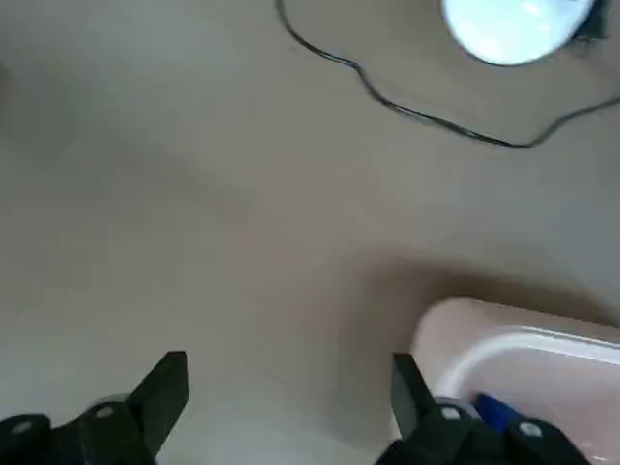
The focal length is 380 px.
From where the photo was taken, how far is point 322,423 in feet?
1.508

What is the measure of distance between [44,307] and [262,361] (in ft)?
0.845

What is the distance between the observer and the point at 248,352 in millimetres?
442

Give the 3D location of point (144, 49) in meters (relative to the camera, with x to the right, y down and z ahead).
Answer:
(-0.165, -0.183, 0.378)

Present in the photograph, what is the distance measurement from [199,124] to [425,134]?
235mm

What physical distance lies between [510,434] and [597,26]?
1.444 ft

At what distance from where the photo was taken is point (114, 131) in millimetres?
393

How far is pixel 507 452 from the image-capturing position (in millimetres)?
90

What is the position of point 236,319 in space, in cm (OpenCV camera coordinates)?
(-8.4, 10.0, 43.4)

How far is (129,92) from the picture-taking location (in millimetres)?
386

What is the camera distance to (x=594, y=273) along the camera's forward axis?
422mm

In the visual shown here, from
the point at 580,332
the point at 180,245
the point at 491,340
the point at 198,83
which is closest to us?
the point at 491,340

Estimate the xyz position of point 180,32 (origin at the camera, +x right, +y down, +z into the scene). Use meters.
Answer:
(-0.128, -0.198, 0.375)

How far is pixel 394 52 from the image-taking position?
379 mm

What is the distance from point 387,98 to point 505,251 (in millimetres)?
212

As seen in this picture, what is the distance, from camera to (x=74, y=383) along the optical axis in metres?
0.450

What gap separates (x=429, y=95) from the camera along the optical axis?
1.269 ft

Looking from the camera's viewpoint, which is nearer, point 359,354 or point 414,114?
point 414,114

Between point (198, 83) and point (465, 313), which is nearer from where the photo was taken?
point (465, 313)

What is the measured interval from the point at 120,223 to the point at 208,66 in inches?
7.49

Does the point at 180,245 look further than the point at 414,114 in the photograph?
Yes

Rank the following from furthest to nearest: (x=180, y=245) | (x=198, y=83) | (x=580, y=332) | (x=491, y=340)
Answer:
(x=180, y=245) → (x=198, y=83) → (x=580, y=332) → (x=491, y=340)

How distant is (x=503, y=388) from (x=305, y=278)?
26.6cm
